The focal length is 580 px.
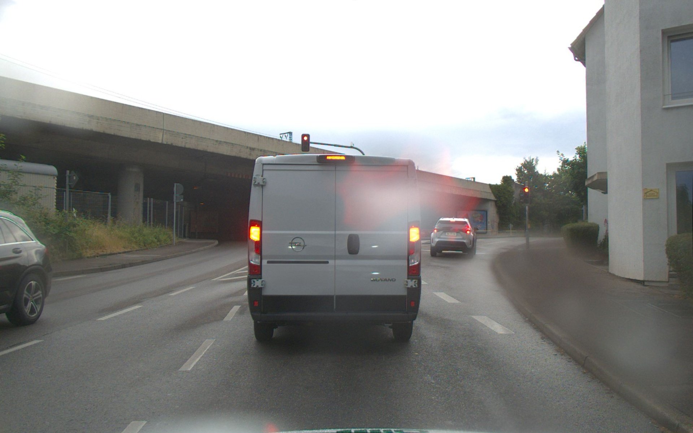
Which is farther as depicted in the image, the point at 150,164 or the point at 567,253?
the point at 150,164

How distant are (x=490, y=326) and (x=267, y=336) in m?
3.54

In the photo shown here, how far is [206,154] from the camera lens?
38932mm

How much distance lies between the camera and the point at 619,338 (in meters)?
7.04

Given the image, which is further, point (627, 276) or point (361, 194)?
point (627, 276)

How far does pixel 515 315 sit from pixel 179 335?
5291mm

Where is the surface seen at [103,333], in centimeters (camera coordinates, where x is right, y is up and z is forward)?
(-336, -155, 789)

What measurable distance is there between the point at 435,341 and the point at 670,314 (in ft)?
13.4

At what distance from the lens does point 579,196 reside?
34.8m

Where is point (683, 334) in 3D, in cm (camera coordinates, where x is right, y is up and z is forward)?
(406, -142, 714)

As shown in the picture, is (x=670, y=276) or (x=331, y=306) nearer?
(x=331, y=306)

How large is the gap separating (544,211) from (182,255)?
6212 centimetres

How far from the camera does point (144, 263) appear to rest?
68.1 feet

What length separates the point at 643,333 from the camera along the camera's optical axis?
7.32 meters

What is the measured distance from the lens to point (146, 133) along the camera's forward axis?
33.7 metres

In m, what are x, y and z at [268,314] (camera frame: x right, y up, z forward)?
(-0.94, -1.09, 6.56)

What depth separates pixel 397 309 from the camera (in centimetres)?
665

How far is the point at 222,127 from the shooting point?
1508 inches

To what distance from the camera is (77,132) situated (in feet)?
105

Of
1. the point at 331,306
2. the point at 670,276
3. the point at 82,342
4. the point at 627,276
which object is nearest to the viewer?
the point at 331,306

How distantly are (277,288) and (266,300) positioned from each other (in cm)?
17

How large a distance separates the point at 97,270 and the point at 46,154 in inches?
766

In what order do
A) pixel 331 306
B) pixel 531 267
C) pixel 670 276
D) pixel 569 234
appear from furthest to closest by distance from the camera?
1. pixel 569 234
2. pixel 531 267
3. pixel 670 276
4. pixel 331 306
